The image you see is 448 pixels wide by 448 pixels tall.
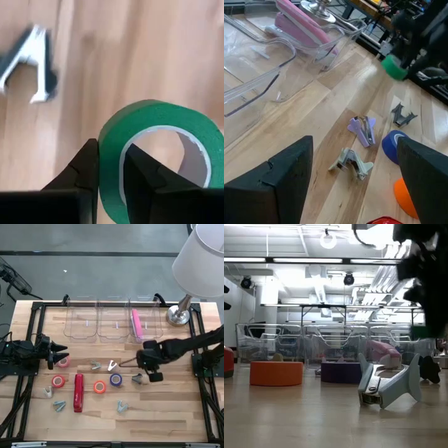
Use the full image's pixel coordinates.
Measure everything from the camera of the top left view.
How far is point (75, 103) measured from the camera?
174 millimetres

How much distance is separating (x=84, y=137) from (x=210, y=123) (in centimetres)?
10.9

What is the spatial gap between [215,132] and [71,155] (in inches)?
4.72

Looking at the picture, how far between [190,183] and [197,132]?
36mm

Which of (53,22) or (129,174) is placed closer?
(129,174)

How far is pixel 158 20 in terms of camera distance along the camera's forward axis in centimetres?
18.1

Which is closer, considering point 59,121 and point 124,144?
point 124,144

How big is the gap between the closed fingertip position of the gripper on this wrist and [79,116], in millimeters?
73

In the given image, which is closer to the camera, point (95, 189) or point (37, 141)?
point (95, 189)

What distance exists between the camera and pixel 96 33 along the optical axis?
17.0cm

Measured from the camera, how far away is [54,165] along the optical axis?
0.18 meters

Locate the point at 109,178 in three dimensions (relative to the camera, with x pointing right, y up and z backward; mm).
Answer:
(-1, -29, -89)

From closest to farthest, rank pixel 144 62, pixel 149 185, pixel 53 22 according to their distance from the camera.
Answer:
pixel 149 185 → pixel 53 22 → pixel 144 62

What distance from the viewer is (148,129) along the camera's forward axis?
0.09 meters

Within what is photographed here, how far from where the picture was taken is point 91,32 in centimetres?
16.9

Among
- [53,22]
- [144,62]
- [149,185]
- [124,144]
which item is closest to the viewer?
[149,185]

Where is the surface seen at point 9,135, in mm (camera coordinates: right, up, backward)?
(-87, -20, -163)

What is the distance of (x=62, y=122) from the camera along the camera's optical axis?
0.568ft

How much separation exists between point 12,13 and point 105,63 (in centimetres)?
8.4

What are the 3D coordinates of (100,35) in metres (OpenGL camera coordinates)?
(-0.010, 0.064, -0.171)

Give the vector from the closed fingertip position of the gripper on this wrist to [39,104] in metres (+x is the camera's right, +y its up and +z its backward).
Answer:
(-0.061, 0.025, -0.056)

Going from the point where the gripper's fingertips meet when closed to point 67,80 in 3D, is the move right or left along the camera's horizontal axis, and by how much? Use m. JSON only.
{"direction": "left", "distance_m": 0.038}

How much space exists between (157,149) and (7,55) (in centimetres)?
15.3

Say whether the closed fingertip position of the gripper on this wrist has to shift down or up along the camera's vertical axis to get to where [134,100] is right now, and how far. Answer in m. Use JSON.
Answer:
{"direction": "up", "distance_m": 0.029}

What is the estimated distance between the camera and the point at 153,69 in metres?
0.19

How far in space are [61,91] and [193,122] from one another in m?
0.11

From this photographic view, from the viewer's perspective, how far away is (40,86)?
0.483 feet
